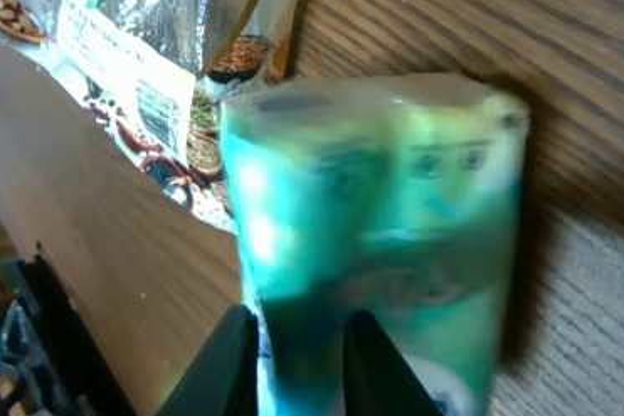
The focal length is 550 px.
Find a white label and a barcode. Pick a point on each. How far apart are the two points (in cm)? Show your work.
White label: pixel (113, 56), depth ≈ 14.5 cm
Barcode: pixel (158, 110), depth ≈ 14.8 cm
Offset in the image plane ≈ 1.8 cm
Depth offset = 14.8 - 14.5 = 0.3 cm
Distance = √(offset in the image plane² + depth offset²) = √(1.8² + 0.3²) = 1.8 cm
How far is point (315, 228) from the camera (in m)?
0.090
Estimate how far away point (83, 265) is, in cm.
34.7
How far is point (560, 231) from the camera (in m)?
0.107
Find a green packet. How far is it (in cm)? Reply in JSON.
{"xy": [375, 162], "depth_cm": 9.1}
